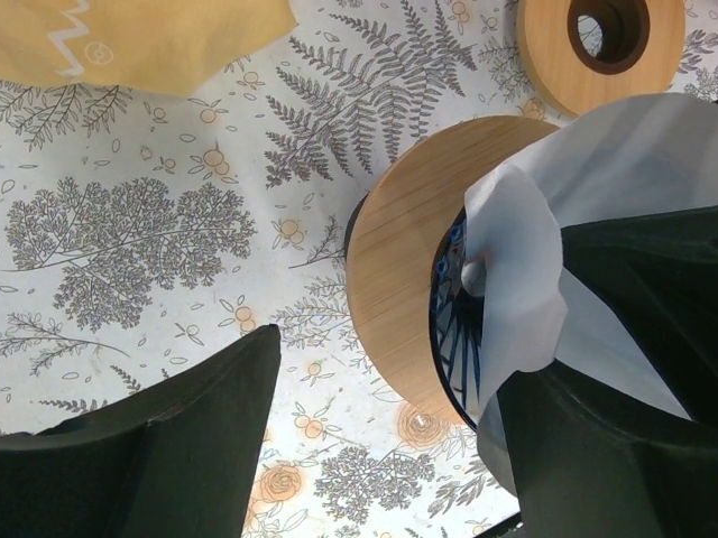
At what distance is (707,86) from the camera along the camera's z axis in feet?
1.134

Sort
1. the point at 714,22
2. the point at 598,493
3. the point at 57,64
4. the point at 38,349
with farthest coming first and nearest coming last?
the point at 714,22
the point at 38,349
the point at 57,64
the point at 598,493

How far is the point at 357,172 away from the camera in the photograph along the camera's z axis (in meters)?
0.308

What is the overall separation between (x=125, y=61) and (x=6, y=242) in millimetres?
132

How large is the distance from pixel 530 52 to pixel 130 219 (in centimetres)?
26.1

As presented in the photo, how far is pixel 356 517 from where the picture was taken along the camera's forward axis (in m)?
0.339

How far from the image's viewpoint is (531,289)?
101 millimetres

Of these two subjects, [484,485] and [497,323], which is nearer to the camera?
[497,323]

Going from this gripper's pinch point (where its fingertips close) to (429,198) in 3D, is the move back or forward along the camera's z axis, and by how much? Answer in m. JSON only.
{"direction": "forward", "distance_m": 0.021}

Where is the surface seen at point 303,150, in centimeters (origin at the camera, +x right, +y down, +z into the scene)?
(-3.4, -7.3, 30.0)

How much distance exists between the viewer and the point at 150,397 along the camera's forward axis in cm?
9.2

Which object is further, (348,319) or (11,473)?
(348,319)

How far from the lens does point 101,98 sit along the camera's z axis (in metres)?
0.278

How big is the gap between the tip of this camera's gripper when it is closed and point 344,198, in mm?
173

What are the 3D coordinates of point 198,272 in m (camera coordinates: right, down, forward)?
(-0.097, 0.002, 0.299)

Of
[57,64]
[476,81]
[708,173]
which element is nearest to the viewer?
[708,173]

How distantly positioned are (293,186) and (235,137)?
44mm

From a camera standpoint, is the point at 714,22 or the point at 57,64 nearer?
the point at 57,64

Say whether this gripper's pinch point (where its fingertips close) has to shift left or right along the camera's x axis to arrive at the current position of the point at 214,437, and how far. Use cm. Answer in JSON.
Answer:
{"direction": "left", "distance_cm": 3.7}

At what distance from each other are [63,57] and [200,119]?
8.3 centimetres

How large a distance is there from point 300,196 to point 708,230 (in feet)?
0.791

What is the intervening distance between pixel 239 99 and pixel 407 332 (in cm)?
19.0

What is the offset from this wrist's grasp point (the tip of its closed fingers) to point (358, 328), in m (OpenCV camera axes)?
(-0.009, 0.001, 0.024)

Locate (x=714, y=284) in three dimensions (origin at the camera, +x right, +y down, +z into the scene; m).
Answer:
(0.080, 0.003, 0.102)

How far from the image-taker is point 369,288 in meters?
0.171

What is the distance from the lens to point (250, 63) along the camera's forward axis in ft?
0.948

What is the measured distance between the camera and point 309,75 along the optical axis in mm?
295
